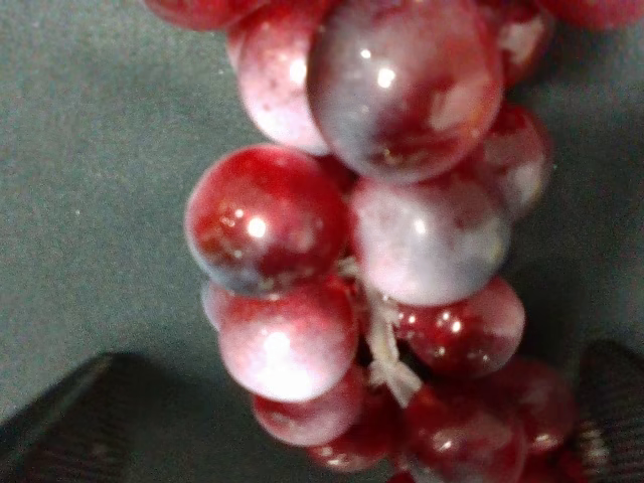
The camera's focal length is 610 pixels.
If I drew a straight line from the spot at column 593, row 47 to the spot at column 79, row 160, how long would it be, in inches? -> 3.8 in
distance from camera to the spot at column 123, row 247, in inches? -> 4.7 in
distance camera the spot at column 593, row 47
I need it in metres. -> 0.113 m
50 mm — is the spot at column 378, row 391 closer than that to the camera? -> no
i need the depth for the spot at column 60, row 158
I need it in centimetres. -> 11.3 cm
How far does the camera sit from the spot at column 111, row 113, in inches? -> 4.4 in
